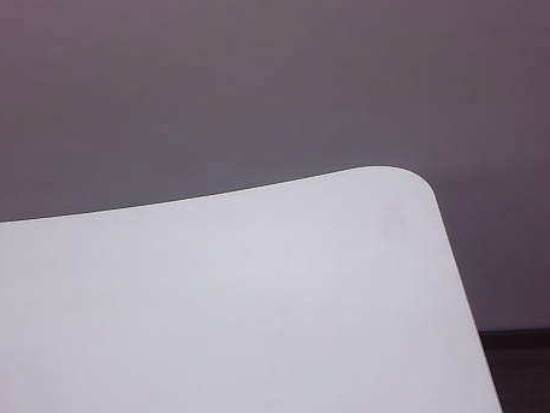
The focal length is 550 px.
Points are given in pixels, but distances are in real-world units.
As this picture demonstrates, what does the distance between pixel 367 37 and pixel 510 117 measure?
227 millimetres

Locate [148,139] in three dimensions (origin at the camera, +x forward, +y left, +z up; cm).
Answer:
(80.6, 18.5, 9.8)

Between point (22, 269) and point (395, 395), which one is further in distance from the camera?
point (22, 269)

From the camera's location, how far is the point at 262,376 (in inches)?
13.01

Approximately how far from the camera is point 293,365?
0.33 metres

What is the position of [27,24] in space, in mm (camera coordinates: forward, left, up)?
(695, 308, 225)

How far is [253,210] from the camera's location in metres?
0.46

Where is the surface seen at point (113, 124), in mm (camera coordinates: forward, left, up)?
(792, 231, 117)

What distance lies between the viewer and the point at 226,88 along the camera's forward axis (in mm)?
739

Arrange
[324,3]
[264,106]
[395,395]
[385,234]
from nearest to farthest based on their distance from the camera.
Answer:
[395,395] < [385,234] < [324,3] < [264,106]

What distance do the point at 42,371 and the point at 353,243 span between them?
23.5cm

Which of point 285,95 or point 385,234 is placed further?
point 285,95

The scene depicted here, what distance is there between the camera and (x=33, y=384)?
0.35m

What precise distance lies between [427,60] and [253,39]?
0.718 ft

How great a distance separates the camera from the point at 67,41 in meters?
0.71

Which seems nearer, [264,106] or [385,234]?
[385,234]

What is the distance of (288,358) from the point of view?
13.34 inches

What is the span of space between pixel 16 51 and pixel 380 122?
48.9 cm

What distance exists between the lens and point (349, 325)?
1.156 feet

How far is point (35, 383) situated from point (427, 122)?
1.940ft

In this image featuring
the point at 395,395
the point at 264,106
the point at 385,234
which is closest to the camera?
the point at 395,395

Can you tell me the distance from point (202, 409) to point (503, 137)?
611 millimetres

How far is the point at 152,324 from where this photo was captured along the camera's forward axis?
1.237 feet
